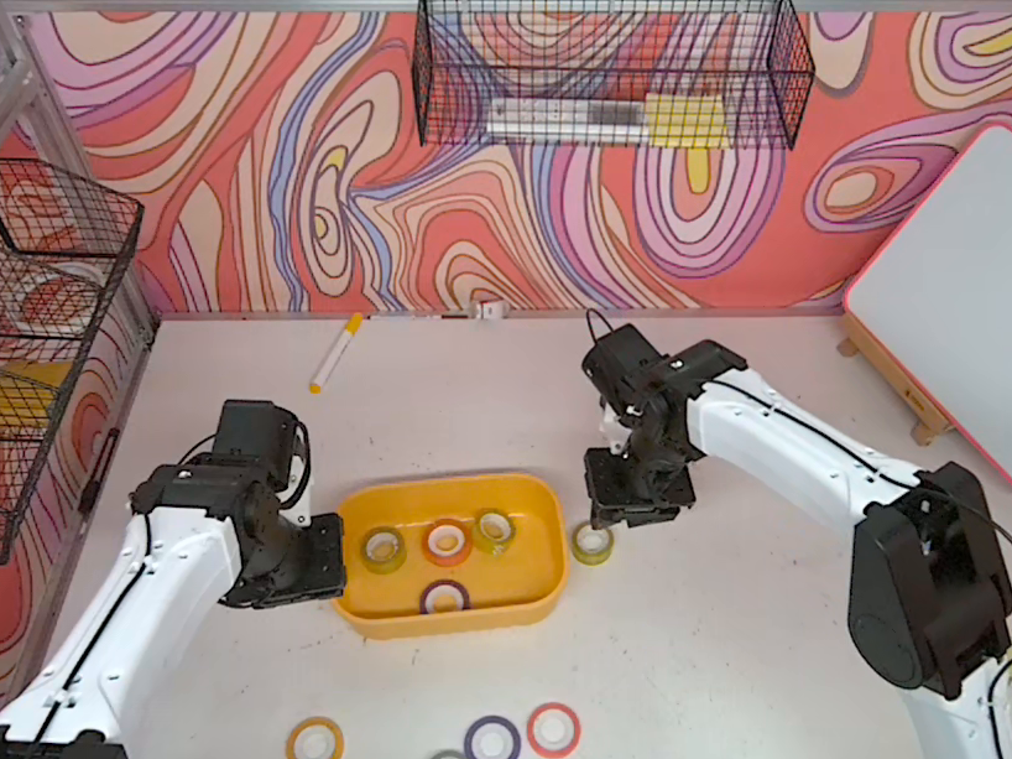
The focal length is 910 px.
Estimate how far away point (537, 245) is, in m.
1.188
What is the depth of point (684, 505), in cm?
87.1
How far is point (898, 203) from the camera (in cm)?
113.7
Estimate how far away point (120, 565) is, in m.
0.537
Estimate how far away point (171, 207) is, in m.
1.131
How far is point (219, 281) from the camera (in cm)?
121.8
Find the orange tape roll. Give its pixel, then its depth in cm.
(316, 745), 86.8 cm
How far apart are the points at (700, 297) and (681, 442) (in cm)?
56.3
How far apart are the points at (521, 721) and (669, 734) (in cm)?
14.4
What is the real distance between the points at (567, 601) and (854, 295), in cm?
54.3
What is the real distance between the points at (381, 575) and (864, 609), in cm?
54.7
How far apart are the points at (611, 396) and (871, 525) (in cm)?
29.9
